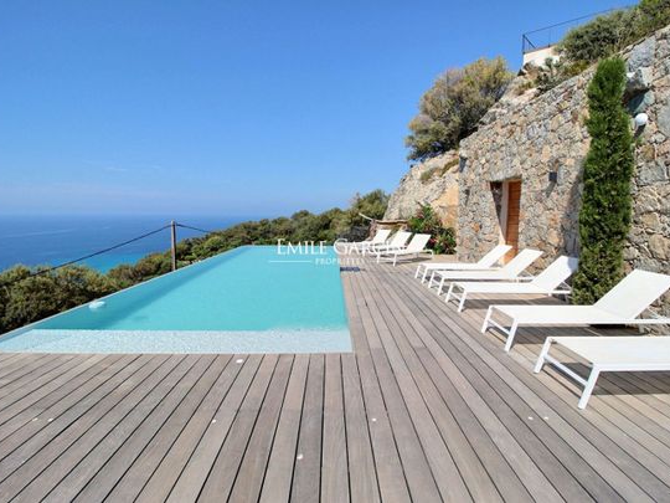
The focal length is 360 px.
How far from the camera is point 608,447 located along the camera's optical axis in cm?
176

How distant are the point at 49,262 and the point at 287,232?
11906 mm

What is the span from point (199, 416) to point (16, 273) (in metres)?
15.2

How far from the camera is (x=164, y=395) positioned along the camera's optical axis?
90.1 inches

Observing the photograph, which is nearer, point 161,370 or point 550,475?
point 550,475

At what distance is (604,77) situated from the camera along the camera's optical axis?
12.0 ft

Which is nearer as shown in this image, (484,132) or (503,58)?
(484,132)

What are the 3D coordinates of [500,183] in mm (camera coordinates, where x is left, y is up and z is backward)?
(-3439, 1416, -7501)

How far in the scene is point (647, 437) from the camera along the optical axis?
1837 millimetres

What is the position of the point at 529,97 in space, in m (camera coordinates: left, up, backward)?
(-6.27, 4.96, -11.66)

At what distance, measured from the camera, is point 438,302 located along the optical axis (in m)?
4.72

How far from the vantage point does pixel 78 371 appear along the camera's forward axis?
104 inches

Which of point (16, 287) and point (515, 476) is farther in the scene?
point (16, 287)

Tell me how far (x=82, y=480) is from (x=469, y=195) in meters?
8.71

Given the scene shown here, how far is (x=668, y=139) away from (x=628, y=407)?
2.70 meters

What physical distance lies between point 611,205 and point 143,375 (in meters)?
4.54

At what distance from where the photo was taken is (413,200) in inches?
516

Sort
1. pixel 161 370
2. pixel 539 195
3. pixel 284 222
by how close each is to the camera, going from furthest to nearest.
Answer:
pixel 284 222, pixel 539 195, pixel 161 370

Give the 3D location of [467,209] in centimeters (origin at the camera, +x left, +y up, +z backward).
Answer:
(-322, 103, -880)

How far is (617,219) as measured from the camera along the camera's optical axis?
3.70 m

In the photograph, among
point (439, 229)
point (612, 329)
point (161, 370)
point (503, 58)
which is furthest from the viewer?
point (503, 58)

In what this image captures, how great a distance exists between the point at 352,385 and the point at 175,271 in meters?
5.72

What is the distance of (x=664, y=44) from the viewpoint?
3.44 m
